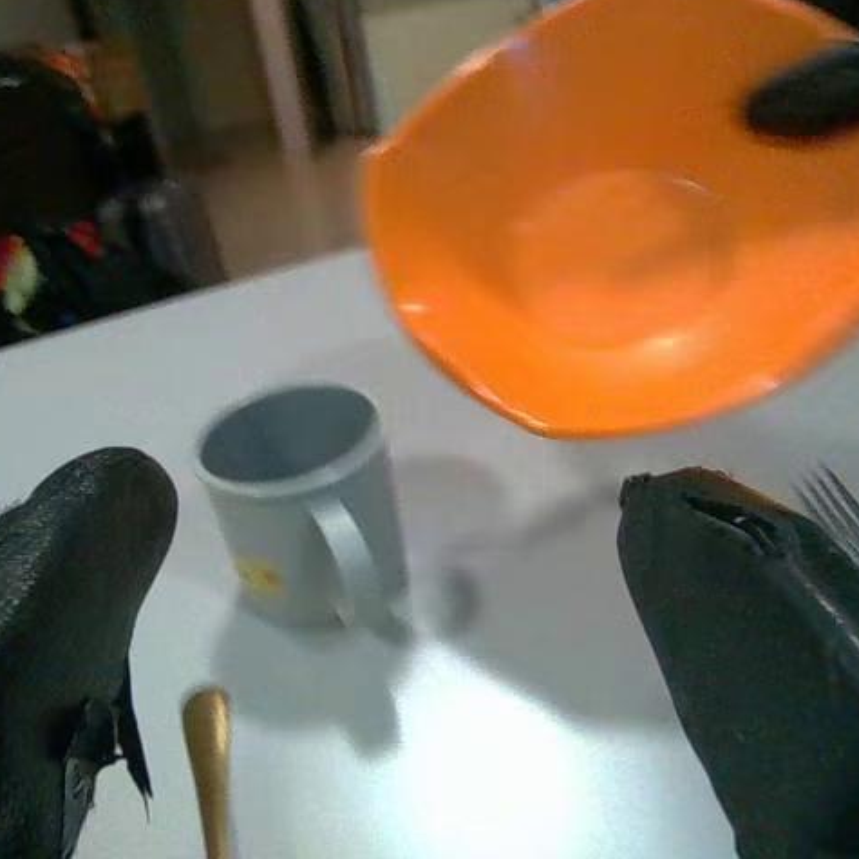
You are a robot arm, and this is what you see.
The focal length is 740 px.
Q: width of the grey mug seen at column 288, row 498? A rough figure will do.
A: About 7 centimeters.
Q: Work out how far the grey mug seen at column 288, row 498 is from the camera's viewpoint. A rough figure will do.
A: About 27 centimeters.
